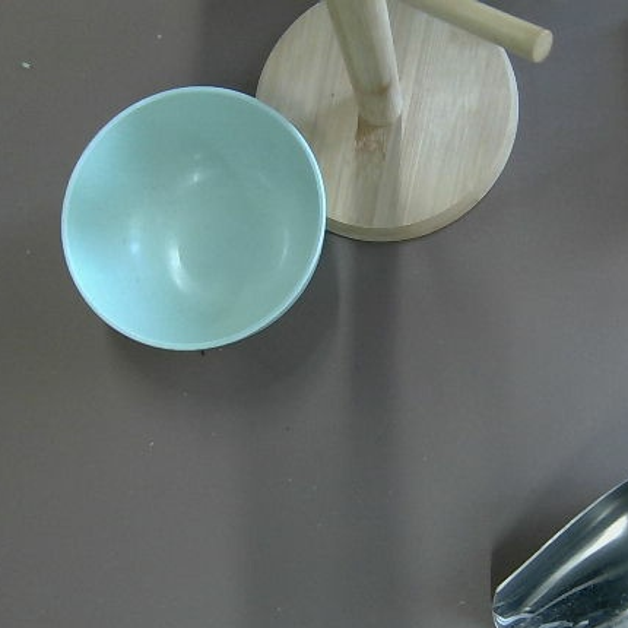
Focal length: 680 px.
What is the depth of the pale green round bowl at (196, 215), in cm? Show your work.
Physical size ≈ 13.3 cm
Opposite edges: (193, 86), (193, 349)
Size in pixels = 349 − 86 = 263 px
Depth = focal length × physical size ÷ size in pixels = 680 × 13.3 ÷ 263 = 34.4 cm
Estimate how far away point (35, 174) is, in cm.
40.5
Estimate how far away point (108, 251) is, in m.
0.360
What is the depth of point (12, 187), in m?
0.405
